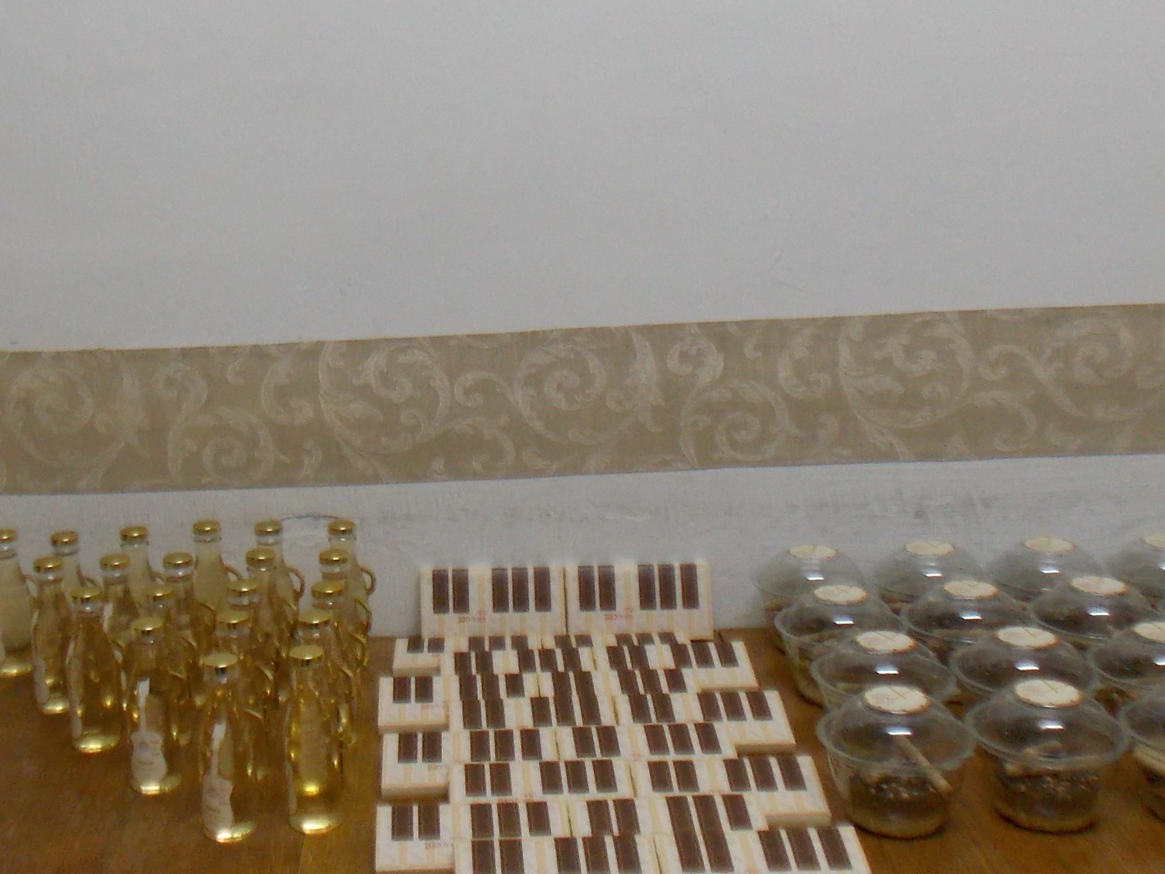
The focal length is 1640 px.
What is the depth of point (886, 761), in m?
1.316
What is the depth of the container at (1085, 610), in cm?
158.4
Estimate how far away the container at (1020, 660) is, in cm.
145.7
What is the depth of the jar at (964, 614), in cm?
157.5
